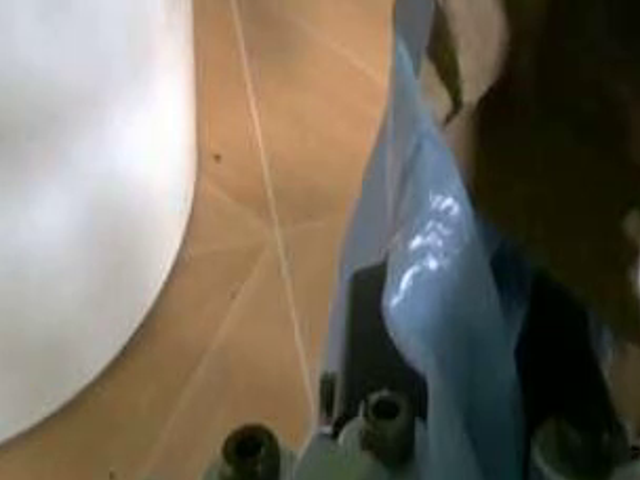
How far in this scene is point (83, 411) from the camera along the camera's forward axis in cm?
46.2

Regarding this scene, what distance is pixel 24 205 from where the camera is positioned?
314 millimetres

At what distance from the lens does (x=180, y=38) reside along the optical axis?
0.383 m

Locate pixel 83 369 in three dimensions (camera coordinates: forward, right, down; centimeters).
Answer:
(44.5, -14.9, 6.2)

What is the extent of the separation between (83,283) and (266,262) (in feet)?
0.504

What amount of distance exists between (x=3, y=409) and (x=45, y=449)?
0.044 metres

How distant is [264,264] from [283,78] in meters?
0.130

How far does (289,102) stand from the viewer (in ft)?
1.852

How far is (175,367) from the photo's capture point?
18.81 inches

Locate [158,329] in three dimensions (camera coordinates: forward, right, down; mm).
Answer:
(486, -111, 47)

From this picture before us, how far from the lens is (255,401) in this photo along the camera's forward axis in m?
0.475

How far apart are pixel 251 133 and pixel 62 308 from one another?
0.206m

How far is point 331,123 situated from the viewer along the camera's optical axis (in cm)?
56.1

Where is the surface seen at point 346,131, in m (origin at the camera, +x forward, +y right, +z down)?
(0.560, 0.023, -0.067)

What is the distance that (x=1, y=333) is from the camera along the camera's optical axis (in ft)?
1.194

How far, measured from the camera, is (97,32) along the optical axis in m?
0.292
